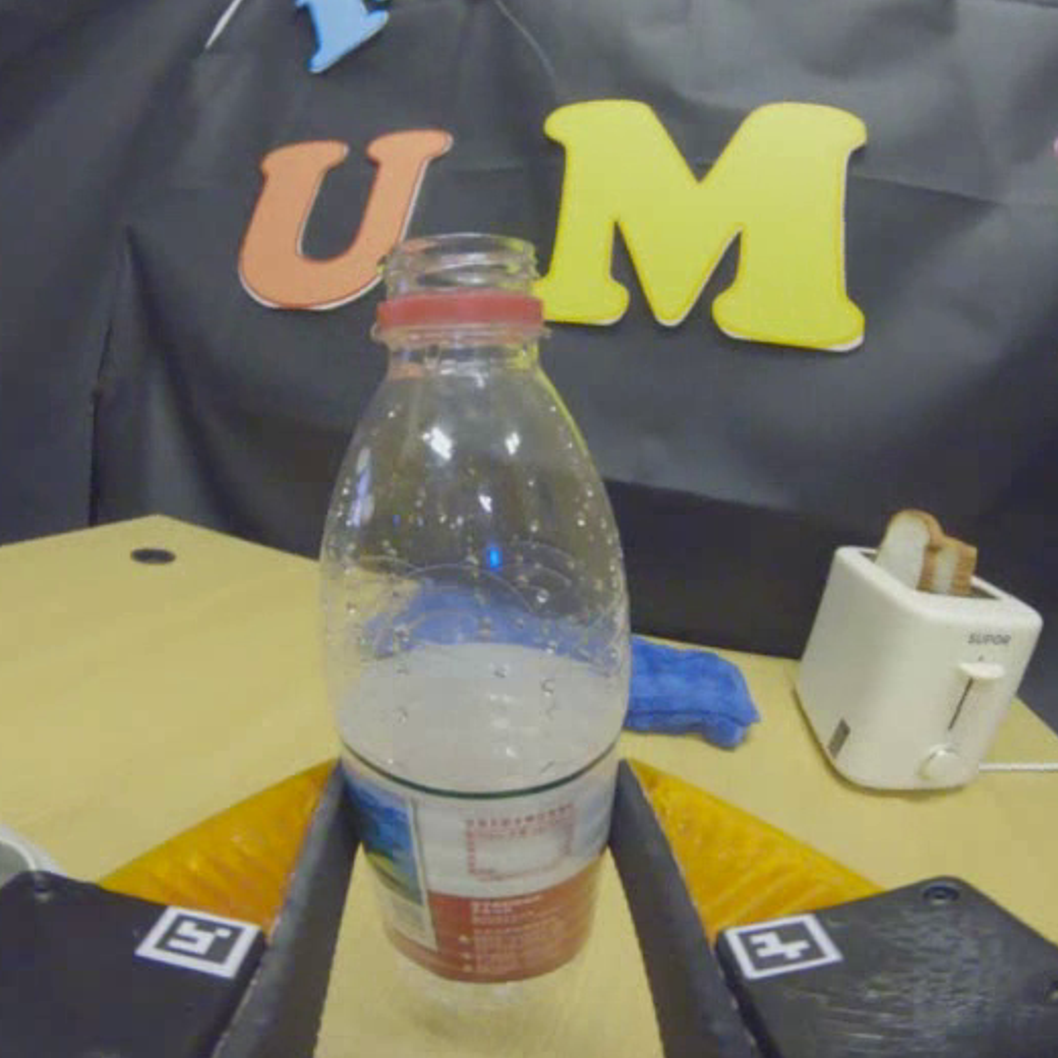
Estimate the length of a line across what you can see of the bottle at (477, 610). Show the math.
Physical span ≈ 5.2 cm
Endpoints: (329, 623), (627, 598)
Span in pixels = √((627 − 329)² + (623 − 598)²) = 299 px
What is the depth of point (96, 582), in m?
0.62
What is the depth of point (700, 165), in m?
0.60
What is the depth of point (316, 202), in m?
0.84
